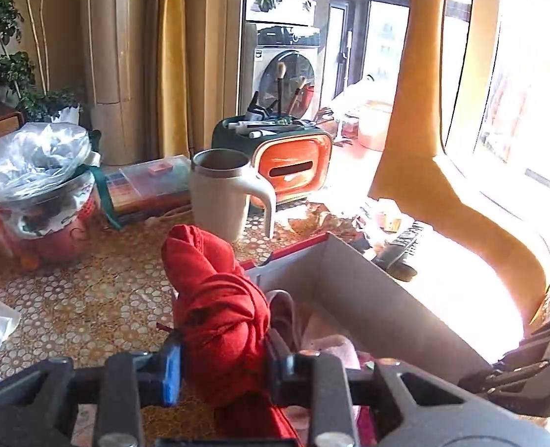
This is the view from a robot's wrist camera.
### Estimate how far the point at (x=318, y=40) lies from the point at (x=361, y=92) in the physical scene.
66 centimeters or so.

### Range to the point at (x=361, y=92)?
261 centimeters, roughly.

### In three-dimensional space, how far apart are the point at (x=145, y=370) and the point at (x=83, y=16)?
The distance is about 175 centimeters.

